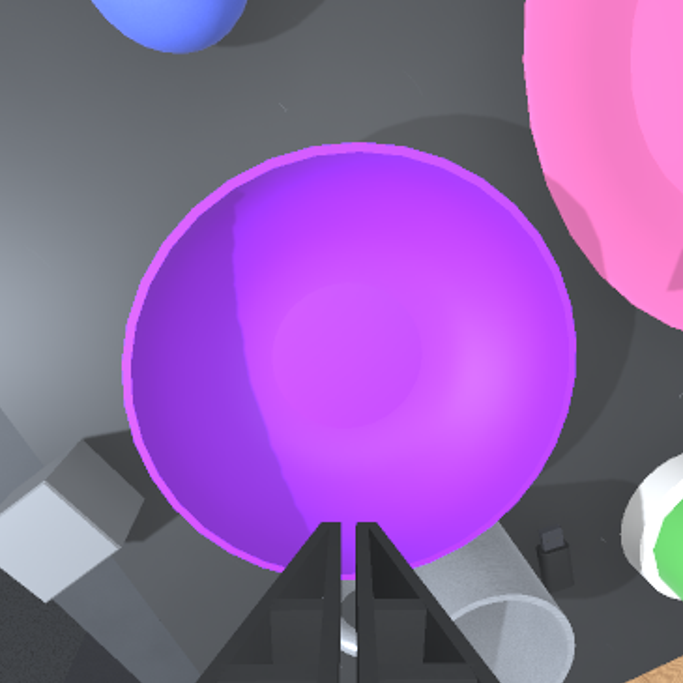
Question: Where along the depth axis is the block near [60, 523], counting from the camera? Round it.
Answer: Its depth is about 21 centimeters.

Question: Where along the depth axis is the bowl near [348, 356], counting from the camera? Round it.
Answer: Its depth is about 24 centimeters.

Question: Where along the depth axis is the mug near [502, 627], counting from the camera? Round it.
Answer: Its depth is about 25 centimeters.

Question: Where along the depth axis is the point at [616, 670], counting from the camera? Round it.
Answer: Its depth is about 32 centimeters.

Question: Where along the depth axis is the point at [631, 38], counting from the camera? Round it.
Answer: Its depth is about 22 centimeters.

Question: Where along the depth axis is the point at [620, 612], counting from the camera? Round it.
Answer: Its depth is about 30 centimeters.

